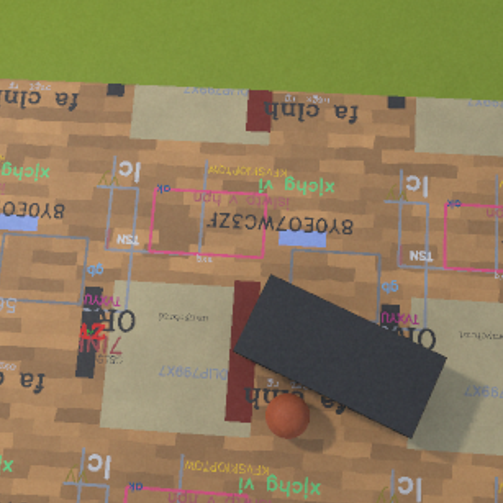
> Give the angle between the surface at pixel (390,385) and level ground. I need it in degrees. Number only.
0
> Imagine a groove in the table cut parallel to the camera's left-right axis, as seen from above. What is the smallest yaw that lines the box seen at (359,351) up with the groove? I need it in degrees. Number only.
26
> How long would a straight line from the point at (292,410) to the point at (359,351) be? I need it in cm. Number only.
7.7
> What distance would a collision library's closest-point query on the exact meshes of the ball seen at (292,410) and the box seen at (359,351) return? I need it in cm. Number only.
1.0
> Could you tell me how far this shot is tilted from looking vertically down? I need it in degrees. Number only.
13
